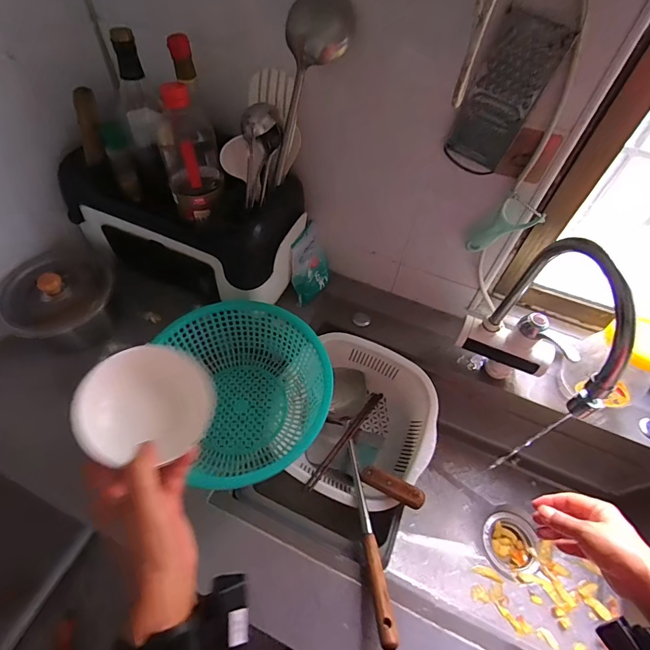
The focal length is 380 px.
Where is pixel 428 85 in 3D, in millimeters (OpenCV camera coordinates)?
(135, -313, 499)

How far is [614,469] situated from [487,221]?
1.733ft

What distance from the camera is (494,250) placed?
0.63 m

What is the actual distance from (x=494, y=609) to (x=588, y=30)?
2.673ft

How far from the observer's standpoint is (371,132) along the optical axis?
59.2 centimetres

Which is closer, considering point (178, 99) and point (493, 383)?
point (178, 99)

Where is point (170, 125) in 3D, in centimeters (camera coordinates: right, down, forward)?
(-22.4, -28.9, 54.3)

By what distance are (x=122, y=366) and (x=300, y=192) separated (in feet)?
1.41

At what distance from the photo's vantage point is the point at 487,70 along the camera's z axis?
453 millimetres

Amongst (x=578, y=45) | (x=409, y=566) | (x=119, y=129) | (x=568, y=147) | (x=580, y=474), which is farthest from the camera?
(x=580, y=474)

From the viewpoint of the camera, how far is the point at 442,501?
2.478 feet

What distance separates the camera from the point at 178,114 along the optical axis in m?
0.52

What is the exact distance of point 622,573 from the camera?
42.0 centimetres

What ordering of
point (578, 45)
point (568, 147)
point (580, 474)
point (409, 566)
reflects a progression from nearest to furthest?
point (578, 45), point (568, 147), point (409, 566), point (580, 474)

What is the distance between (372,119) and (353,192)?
123 millimetres

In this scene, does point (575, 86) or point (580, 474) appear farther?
point (580, 474)

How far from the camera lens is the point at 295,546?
1.765 ft

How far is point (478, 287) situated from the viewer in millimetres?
702

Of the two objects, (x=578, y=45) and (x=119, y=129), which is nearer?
(x=578, y=45)

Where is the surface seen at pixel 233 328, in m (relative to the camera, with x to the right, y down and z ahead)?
(-0.156, 0.006, 0.646)

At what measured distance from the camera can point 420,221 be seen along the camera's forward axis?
2.141 feet

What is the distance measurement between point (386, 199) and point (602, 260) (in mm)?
341

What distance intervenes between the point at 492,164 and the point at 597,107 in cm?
12.0
